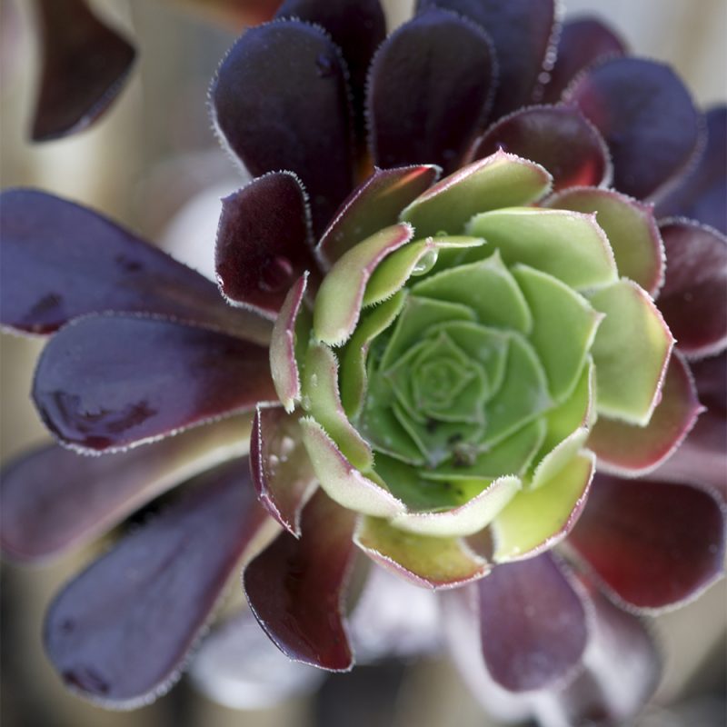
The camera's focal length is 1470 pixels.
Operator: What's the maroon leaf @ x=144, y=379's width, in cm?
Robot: 2.1 cm
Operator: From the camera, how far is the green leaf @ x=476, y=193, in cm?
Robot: 25.7 cm
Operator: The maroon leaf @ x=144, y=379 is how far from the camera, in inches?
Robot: 10.1 in
